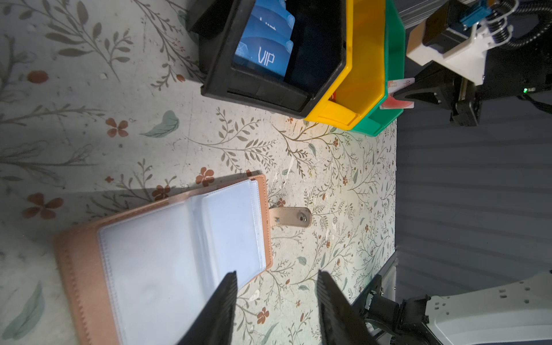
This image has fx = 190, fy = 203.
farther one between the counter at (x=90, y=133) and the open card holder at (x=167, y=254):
The open card holder
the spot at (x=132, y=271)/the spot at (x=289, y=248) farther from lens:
The spot at (x=289, y=248)
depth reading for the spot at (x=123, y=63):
12.6 centimetres
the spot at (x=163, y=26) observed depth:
14.1 centimetres
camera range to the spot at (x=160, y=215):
14.3 centimetres
